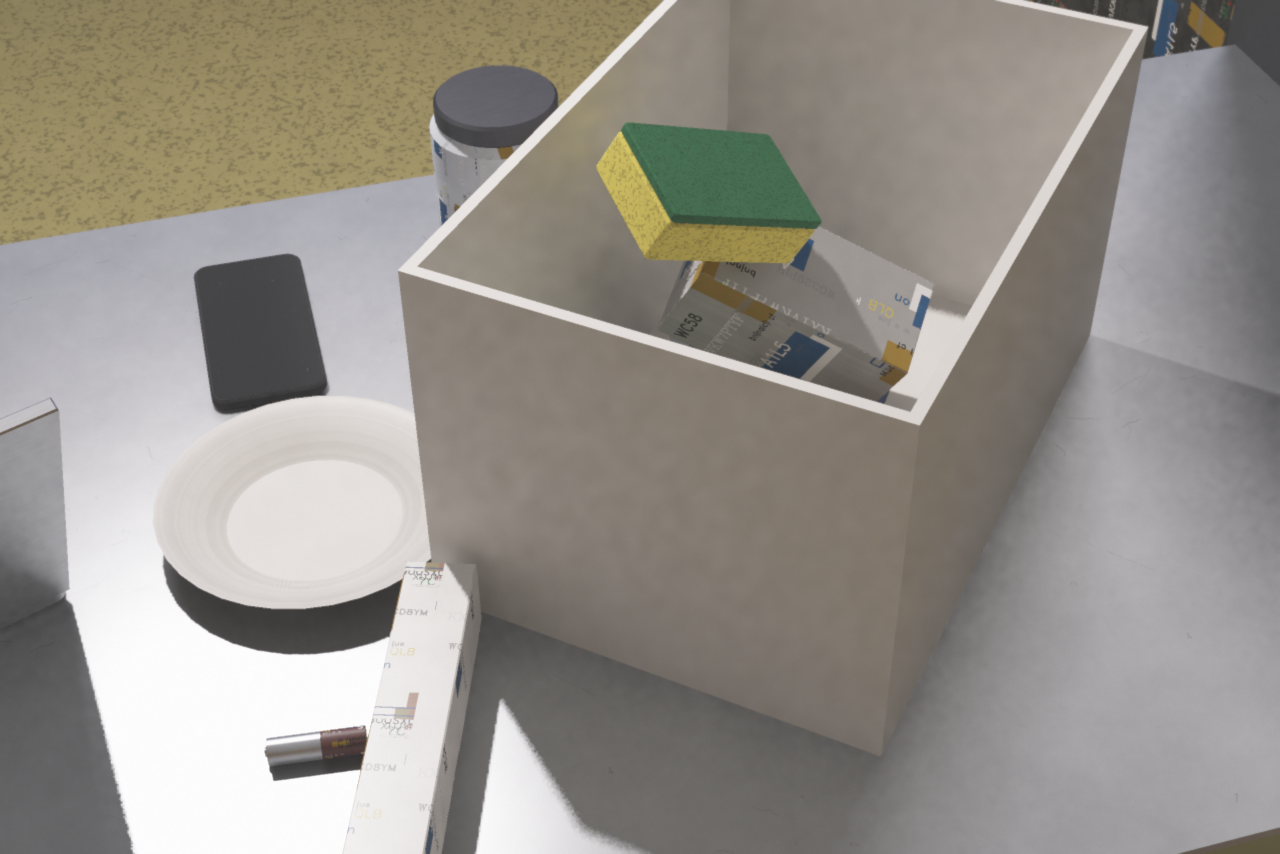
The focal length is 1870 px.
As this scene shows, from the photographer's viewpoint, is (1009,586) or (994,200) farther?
(994,200)

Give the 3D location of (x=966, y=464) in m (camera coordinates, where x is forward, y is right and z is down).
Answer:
(0.925, 0.161, 0.019)

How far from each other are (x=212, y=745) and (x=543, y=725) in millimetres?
168

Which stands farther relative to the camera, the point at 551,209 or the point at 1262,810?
the point at 551,209

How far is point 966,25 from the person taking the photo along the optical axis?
3.598 feet

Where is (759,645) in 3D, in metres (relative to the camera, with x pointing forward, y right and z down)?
(0.931, 0.059, 0.109)

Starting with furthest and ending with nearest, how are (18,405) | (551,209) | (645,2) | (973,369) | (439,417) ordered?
(645,2), (18,405), (551,209), (439,417), (973,369)

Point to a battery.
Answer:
(315, 745)

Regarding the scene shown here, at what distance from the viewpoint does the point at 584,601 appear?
0.972 meters

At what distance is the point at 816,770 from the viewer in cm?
93.4

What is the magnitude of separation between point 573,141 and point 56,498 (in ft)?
1.070

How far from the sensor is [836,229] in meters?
1.229

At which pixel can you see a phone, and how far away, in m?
[258,332], 1.194 m

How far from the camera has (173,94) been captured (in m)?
2.681

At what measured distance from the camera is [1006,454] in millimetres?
1029

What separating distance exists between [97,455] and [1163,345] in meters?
0.664

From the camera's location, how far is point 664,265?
1.187 meters

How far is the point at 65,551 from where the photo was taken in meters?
0.983

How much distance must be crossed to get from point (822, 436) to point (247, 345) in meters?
0.489
